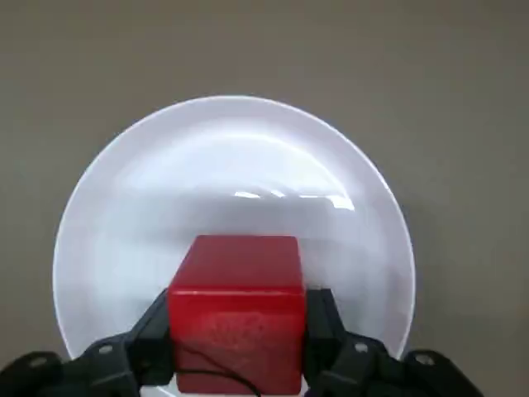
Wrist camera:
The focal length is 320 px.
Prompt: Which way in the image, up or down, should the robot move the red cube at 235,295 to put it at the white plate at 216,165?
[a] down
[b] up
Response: [b] up

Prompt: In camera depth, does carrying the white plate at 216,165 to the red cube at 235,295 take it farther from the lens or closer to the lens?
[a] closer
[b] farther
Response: [a] closer

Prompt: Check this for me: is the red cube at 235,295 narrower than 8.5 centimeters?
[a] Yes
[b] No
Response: [a] Yes

